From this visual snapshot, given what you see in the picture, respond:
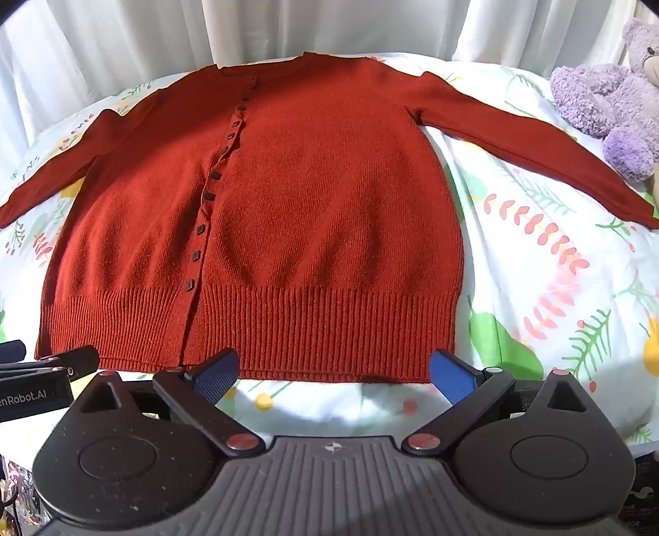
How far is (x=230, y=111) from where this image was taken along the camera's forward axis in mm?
348

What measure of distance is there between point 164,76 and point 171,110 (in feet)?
0.635

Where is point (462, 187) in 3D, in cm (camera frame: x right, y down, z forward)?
(12.1, -8.7, 26.8)

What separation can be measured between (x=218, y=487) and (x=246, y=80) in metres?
0.495

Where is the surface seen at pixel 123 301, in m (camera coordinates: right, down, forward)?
(-0.191, 0.020, 0.230)

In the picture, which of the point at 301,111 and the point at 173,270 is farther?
the point at 301,111

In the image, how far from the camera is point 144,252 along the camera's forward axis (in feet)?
0.815

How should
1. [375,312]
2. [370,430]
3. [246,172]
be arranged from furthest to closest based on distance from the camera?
[246,172] → [375,312] → [370,430]

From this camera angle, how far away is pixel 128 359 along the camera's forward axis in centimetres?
20.9

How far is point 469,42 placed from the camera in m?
0.422

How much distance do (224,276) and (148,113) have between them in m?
0.361

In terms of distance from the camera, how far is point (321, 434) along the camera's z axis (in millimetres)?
190

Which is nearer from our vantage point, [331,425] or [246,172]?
[331,425]

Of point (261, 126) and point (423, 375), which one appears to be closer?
point (423, 375)

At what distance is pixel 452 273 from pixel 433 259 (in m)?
0.019

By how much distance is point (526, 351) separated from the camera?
202 mm

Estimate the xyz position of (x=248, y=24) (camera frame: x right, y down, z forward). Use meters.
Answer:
(-0.161, -0.471, 0.410)

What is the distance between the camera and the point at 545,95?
0.356 metres

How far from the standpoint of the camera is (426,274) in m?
0.233

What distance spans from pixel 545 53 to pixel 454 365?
26.88 inches

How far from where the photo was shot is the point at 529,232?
0.243 meters

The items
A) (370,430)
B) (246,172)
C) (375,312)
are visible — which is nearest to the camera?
(370,430)

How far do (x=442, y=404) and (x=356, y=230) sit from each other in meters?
0.151
